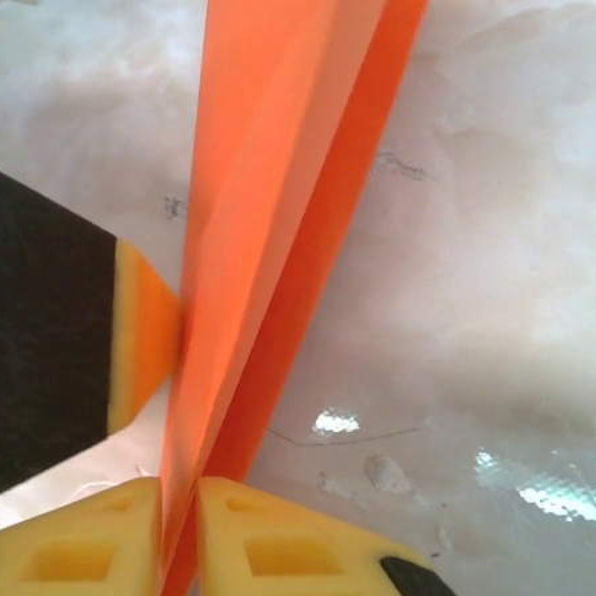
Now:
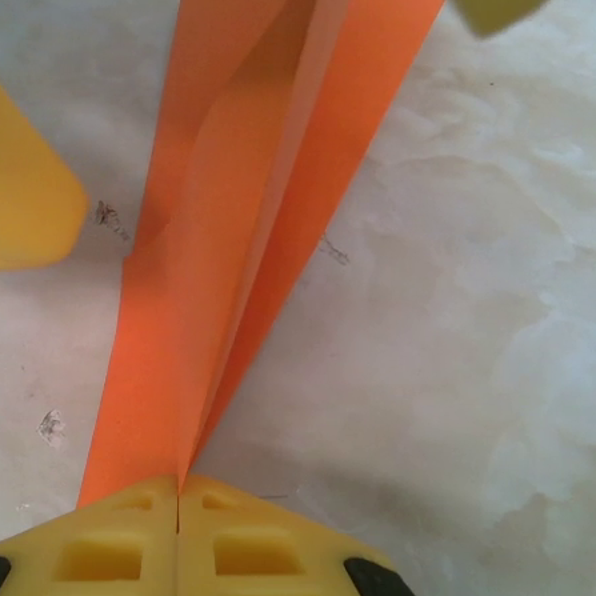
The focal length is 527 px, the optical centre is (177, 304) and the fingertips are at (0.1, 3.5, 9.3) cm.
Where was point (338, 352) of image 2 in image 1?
[437, 273]
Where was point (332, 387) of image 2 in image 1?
[439, 311]
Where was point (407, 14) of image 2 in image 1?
out of view
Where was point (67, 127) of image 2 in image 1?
[111, 139]
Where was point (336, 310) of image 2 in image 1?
[424, 230]
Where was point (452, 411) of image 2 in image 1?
[581, 301]
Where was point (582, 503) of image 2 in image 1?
out of view
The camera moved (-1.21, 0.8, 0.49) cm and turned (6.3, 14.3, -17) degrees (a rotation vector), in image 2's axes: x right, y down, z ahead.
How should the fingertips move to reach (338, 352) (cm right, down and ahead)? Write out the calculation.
In image 1: (437, 273)
Lens distortion: small
Corrected for the turn = (437, 273) rotated by (-6.3, -14.3, 17) degrees = (281, 384)
Shift in x = 281 - 338 = -57 px
Pixels from centre = 281 - 177 = 104 px
Depth = (focal length × move right - pixels from centre × move ahead) / shift = (527 × (-1.21) - 104 × 0.49) / (-57) = (-637.67 - 50.96) / (-57) = -688.63 / (-57) = 12.1 cm
Right of the camera = (x - centre x) × depth / focal length = (338 - 177) × 12.1 / 527 = 3.7 cm
Down from the camera = (y - centre y) × depth / focal length = (352 - 304) × 12.1 / 527 = 1.1 cm
From the fingertips = (right, down, depth) - fingertips = (3.7, 1.1, 12.1) - (0.1, 3.5, 9.3) = (3.6, -2.4, 2.8) cm
If I closed now, would that point be between the fingertips? no
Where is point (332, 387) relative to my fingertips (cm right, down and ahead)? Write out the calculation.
In image 1: (439, 311)
Lens distortion: small
Corrected for the turn = (439, 311) rotated by (-6.3, -14.3, 17) degrees = (274, 419)
Shift in x = 274 - 332 = -58 px
Pixels from centre = 274 - 177 = 97 px
Depth = (focal length × move right - pixels from centre × move ahead) / shift = (527 × (-1.21) - 97 × 0.49) / (-58) = (-637.67 - 47.53) / (-58) = -685.2 / (-58) = 11.8 cm
Right of the camera = (x - centre x) × depth / focal length = (332 - 177) × 11.8 / 527 = 3.5 cm
Down from the camera = (y - centre y) × depth / focal length = (387 - 304) × 11.8 / 527 = 1.9 cm
From the fingertips = (right, down, depth) - fingertips = (3.5, 1.9, 11.8) - (0.1, 3.5, 9.3) = (3.4, -1.6, 2.5) cm
If I closed now, would that point be between the fingertips? no
